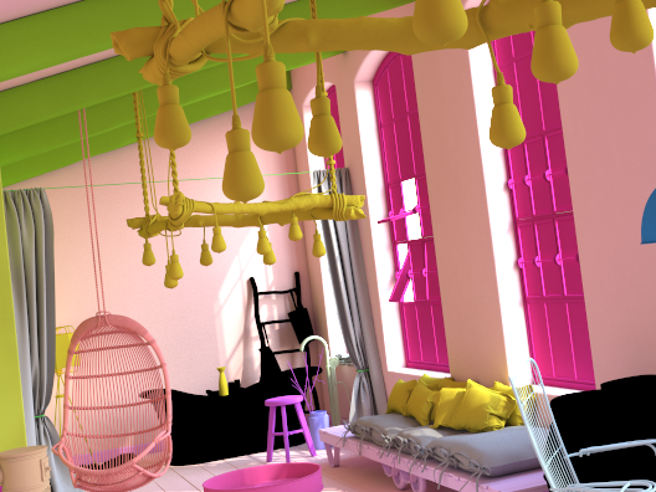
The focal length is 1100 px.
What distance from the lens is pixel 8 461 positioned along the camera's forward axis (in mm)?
7182

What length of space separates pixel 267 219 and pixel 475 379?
6.82ft

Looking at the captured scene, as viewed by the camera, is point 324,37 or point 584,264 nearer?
point 324,37

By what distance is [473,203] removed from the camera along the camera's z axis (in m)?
8.40

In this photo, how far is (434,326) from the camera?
32.8 ft

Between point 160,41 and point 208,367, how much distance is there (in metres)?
9.52

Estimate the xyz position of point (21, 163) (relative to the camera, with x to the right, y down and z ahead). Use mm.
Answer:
(-3189, -870, 11739)

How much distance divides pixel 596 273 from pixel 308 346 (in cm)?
606

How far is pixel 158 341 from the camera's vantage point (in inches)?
482

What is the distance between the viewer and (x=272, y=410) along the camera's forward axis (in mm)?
10531

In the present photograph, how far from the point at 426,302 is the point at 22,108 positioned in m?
4.05

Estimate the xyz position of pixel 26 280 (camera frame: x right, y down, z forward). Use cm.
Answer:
(-266, 30, 1002)

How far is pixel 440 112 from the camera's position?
882 cm

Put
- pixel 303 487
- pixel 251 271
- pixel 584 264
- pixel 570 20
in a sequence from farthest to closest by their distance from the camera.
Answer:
pixel 251 271, pixel 303 487, pixel 584 264, pixel 570 20

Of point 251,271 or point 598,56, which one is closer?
point 598,56

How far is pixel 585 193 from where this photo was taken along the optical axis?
6.84 meters

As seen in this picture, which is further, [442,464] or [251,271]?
[251,271]

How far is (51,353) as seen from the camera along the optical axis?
1010 centimetres

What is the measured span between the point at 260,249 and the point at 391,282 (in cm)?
314

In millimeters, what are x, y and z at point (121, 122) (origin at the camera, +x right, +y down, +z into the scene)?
(-1859, -1119, 10049)

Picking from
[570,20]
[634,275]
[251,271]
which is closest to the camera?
[570,20]

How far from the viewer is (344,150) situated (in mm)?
11145

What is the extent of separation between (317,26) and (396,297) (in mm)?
7450
